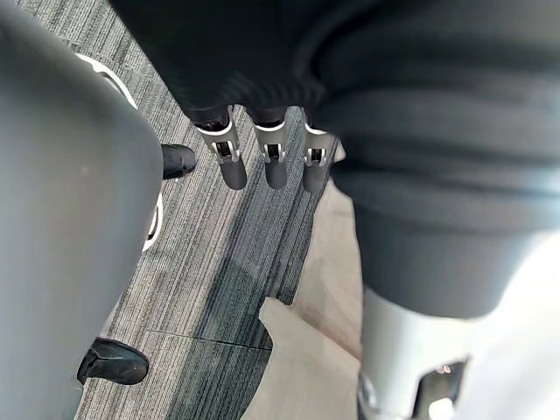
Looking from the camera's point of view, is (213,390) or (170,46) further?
(213,390)

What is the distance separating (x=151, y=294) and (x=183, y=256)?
0.326ft

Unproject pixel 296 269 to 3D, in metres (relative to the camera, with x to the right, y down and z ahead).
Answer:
(0.022, 0.130, 0.679)

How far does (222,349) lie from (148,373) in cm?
16.1

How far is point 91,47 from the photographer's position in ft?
1.663

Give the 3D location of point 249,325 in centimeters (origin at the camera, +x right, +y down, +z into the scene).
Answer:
(-9.2, 26.1, 64.2)

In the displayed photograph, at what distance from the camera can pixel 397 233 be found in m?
0.058

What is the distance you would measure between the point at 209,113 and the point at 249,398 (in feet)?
2.427

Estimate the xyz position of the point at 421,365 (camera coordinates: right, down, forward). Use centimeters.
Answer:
(3.5, 3.9, 7.0)

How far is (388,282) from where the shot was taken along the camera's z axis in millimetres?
64

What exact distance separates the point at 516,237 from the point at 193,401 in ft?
2.439

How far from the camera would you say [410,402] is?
0.075 m

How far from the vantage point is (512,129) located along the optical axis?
0.152 feet

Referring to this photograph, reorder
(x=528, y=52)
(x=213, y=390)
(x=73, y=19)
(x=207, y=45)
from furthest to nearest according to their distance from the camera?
(x=213, y=390) > (x=73, y=19) > (x=207, y=45) > (x=528, y=52)

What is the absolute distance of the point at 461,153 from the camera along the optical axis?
0.161 feet

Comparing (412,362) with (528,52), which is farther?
(412,362)

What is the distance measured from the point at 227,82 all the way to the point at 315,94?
2.6cm

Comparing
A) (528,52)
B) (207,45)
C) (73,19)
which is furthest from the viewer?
(73,19)

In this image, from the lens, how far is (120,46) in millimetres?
525

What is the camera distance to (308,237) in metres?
0.687

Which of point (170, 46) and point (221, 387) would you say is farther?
point (221, 387)

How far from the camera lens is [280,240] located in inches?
25.79
